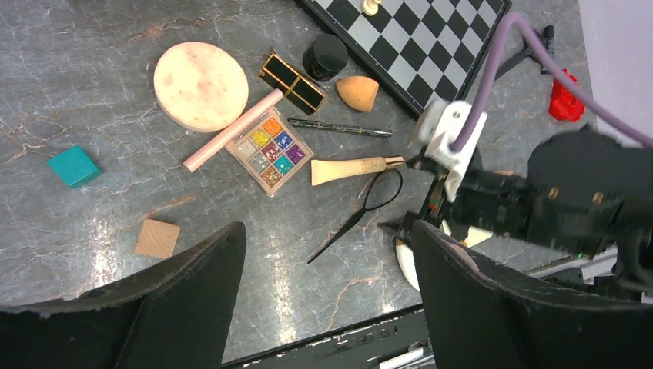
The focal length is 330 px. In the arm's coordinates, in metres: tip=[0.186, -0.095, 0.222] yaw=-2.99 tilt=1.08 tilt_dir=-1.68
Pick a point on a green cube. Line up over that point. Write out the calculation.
Green cube: pixel (71, 164)
Where the gripper would land: (236, 229)
Error right in the image: about -0.137 m
Error up in the image: about 0.051 m
Image right, in the arm's axes = (cos(yaw), sin(yaw)) = (cos(-2.99), sin(-2.99)) = (-0.989, -0.151)
Image up, in the arm's axes = (-sin(yaw), cos(yaw)) = (0.151, -0.989)
Move = error right * image right + error up * image up = -0.137 * (-0.989, -0.151) + 0.051 * (0.151, -0.989) = (0.143, -0.030) m
Goal = tip + move = (0.186, -0.095) + (0.143, -0.030) = (0.329, -0.125) m
Distance to move = sqrt(0.143^2 + (-0.030)^2) = 0.146 m
Already lined up (within 0.02 m)? 0.146 >= 0.02, so no
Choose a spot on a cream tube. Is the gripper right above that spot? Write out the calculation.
Cream tube: pixel (327, 171)
Where the gripper would land: (236, 229)
Error right in the image: about 0.098 m
Error up in the image: about 0.066 m
Image right, in the arm's axes = (cos(yaw), sin(yaw)) = (cos(-2.99), sin(-2.99)) = (-0.989, -0.151)
Image up, in the arm's axes = (-sin(yaw), cos(yaw)) = (0.151, -0.989)
Move = error right * image right + error up * image up = 0.098 * (-0.989, -0.151) + 0.066 * (0.151, -0.989) = (-0.087, -0.080) m
Goal = tip + move = (0.186, -0.095) + (-0.087, -0.080) = (0.099, -0.175) m
Distance to move = sqrt((-0.087)^2 + (-0.080)^2) = 0.118 m
Lined up (within 0.02 m)? 0.118 >= 0.02, so no
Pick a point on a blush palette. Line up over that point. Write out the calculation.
Blush palette: pixel (268, 147)
Where the gripper would land: (236, 229)
Error right in the image: about 0.029 m
Error up in the image: about 0.087 m
Image right, in the arm's axes = (cos(yaw), sin(yaw)) = (cos(-2.99), sin(-2.99)) = (-0.989, -0.151)
Image up, in the arm's axes = (-sin(yaw), cos(yaw)) = (0.151, -0.989)
Move = error right * image right + error up * image up = 0.029 * (-0.989, -0.151) + 0.087 * (0.151, -0.989) = (-0.016, -0.090) m
Goal = tip + move = (0.186, -0.095) + (-0.016, -0.090) = (0.170, -0.185) m
Distance to move = sqrt((-0.016)^2 + (-0.090)^2) = 0.091 m
Already lined up (within 0.02 m)? 0.091 >= 0.02, so no
